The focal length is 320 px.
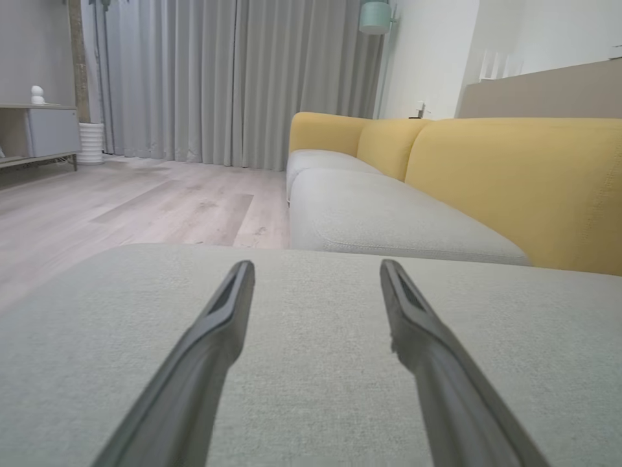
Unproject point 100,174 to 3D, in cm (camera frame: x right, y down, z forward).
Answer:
(-170.5, -48.0, 256.6)

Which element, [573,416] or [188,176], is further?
[188,176]

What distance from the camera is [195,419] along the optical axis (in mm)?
60

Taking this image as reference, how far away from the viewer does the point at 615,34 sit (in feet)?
3.84

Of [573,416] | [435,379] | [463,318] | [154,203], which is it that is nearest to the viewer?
[435,379]

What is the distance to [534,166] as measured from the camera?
82.8 cm

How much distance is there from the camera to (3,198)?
1724 mm

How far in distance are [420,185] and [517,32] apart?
1084 mm

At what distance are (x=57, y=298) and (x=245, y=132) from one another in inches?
136.66

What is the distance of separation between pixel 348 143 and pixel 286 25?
150.7 centimetres

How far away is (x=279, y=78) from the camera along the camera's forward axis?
3.40 metres

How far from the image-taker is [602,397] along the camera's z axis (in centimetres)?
24.8

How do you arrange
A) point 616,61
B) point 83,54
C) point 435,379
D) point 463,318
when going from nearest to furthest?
1. point 435,379
2. point 463,318
3. point 616,61
4. point 83,54

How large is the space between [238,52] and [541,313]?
3664 mm

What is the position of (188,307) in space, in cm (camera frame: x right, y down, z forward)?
(-12.5, 7.5, 32.1)

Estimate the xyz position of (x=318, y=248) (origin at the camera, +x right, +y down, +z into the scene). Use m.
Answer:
(0.017, 0.033, 0.707)

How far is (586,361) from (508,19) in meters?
2.06

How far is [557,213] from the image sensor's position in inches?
28.95

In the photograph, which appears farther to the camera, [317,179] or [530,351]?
[317,179]

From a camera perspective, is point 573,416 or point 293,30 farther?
point 293,30

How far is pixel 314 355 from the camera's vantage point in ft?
0.88

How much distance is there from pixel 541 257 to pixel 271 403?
32.10 inches

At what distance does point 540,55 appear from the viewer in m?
1.55
